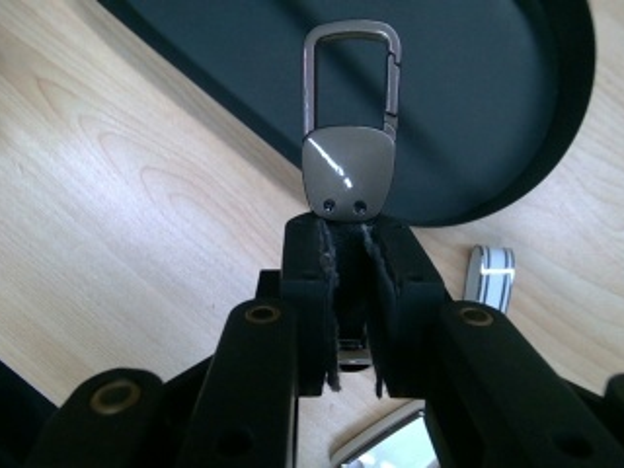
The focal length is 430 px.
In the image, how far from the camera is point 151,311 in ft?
0.781

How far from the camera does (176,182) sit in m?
0.233

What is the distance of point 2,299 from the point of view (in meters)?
0.238

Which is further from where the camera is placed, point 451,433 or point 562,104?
point 562,104

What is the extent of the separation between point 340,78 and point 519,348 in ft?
0.626

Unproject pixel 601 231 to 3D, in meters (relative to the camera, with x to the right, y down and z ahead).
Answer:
(0.160, -0.002, 0.234)

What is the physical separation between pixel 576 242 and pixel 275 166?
0.171 meters

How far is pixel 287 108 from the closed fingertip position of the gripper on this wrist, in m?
0.138

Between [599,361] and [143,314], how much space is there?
25.9 cm

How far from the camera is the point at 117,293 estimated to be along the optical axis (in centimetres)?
23.8

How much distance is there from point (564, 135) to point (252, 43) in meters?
0.164

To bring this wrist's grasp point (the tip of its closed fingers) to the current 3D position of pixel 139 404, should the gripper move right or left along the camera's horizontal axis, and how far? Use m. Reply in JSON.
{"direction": "left", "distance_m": 0.031}

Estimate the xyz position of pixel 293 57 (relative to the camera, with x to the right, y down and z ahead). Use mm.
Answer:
(-10, -94, 225)

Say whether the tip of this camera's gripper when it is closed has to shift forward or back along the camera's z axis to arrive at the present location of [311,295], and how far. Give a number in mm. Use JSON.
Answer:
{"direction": "back", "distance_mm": 41}

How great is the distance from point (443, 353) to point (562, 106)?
0.665 ft

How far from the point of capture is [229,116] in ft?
0.754

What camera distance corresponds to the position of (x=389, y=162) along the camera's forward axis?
0.080m

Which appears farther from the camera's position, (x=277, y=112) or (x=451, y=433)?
(x=277, y=112)

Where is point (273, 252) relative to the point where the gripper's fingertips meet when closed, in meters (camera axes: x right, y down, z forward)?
(-0.029, 0.004, 0.122)

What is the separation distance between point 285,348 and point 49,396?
245 mm

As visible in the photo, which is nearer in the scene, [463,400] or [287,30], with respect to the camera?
[463,400]

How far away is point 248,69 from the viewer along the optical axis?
22.6cm

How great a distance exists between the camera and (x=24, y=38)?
22.8 cm

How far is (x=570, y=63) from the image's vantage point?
212 mm

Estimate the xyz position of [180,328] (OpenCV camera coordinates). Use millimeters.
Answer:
(-74, 53, 239)
